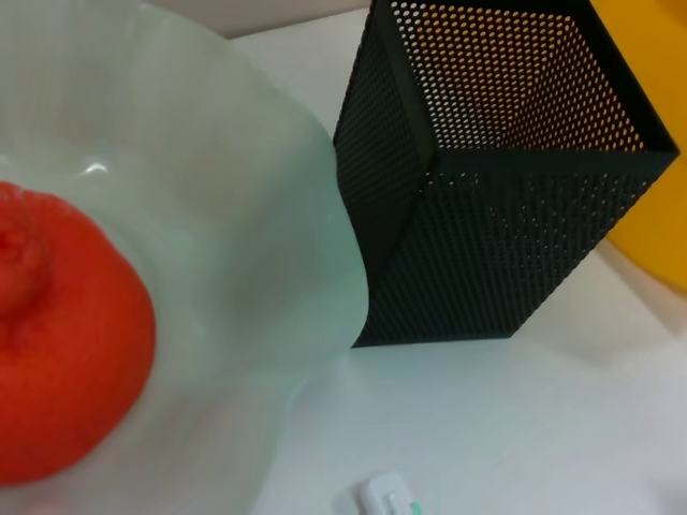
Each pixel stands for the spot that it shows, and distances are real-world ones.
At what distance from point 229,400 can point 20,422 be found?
5.2 cm

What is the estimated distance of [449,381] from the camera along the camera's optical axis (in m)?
0.248

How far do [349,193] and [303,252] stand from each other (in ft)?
0.097

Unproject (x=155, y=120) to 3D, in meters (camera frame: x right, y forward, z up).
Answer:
(-0.069, 0.252, 0.054)

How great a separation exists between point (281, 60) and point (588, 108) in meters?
0.168

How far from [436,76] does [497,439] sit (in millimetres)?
132

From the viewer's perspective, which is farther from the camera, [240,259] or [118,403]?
[240,259]

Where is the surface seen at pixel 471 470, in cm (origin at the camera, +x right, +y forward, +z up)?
(4.7, 23.0, -7.4)

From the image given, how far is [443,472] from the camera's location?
0.228m

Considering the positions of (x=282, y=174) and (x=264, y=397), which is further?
(x=282, y=174)

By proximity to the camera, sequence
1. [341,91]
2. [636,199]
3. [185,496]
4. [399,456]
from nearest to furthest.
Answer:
[185,496] < [636,199] < [399,456] < [341,91]

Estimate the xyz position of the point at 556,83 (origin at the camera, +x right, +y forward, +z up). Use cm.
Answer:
(7.6, 22.7, 6.1)

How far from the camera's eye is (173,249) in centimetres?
24.7

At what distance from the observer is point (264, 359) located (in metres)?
0.193

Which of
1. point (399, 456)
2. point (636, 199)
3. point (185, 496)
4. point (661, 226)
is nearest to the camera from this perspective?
point (185, 496)

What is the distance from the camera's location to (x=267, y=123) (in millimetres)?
237

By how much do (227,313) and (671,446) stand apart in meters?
0.176

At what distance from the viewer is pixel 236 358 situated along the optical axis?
21.3 centimetres

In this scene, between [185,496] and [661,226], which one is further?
[661,226]

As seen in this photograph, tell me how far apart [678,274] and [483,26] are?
0.142 meters

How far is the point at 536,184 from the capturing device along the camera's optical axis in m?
0.176

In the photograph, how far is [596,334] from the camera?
27.5cm

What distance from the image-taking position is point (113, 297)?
0.623 ft
